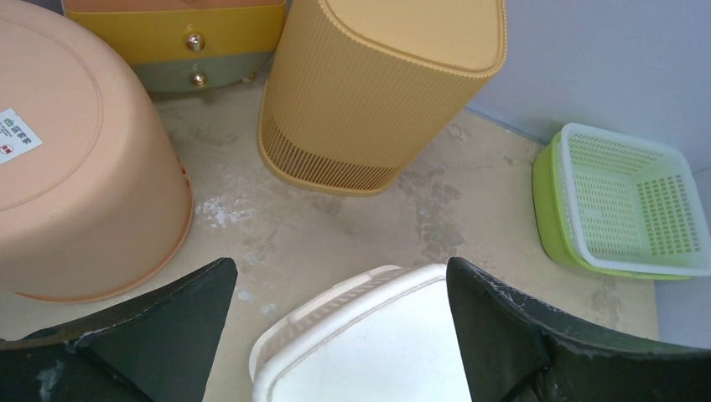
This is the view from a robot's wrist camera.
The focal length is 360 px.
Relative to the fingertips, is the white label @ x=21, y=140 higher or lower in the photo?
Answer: higher
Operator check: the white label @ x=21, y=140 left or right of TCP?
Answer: left
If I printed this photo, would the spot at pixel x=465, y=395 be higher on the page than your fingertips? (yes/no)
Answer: no
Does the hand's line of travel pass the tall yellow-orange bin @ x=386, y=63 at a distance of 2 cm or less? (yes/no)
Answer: no
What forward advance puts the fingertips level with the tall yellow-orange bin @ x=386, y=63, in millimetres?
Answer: 223 mm
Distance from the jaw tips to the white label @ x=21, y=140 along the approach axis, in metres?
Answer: 0.113 m
